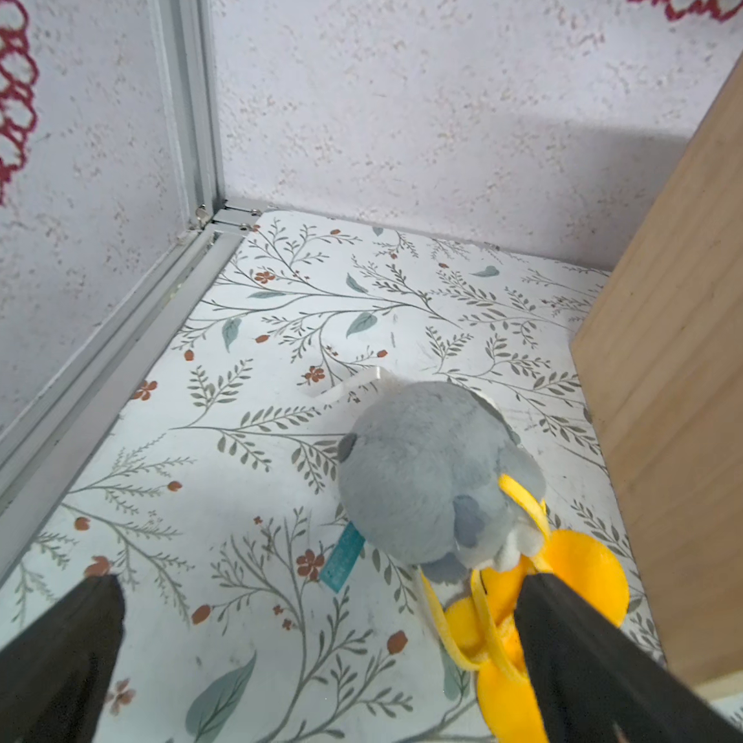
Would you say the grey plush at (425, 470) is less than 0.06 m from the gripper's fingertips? No
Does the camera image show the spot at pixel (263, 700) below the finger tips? Yes
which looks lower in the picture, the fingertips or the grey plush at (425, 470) The fingertips
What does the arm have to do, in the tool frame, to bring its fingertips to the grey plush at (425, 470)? Right by 0.038 m, then down by 0.032 m, then forward by 0.075 m
